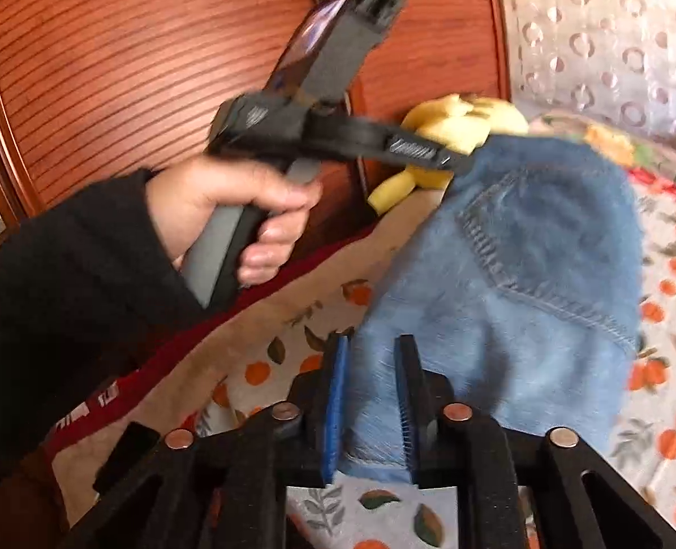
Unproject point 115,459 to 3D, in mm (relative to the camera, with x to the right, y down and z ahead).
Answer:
(-381, 312, 444)

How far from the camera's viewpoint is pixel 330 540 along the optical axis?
15.4 centimetres

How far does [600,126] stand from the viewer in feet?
3.018

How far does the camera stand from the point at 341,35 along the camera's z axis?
15.3 cm

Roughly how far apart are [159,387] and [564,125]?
4.531 ft

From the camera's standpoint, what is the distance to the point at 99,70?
0.398 m

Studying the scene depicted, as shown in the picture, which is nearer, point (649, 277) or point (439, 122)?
point (649, 277)

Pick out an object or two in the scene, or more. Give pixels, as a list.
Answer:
- pants [532,256]

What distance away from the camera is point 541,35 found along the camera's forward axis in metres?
1.371

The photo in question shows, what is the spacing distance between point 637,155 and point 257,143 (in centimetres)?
121.8

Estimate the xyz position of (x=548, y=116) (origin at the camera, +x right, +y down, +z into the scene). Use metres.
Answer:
(0.773, -0.586, 1.042)

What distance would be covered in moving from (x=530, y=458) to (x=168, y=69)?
2.146 feet

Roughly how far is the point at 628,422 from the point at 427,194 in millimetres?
657

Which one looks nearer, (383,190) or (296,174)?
(296,174)

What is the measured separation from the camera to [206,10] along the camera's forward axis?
455 mm

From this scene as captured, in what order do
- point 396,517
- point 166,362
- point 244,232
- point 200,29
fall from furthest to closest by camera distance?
point 166,362, point 200,29, point 244,232, point 396,517

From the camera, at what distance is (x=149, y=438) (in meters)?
0.486

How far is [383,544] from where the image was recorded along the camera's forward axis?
14.7 centimetres
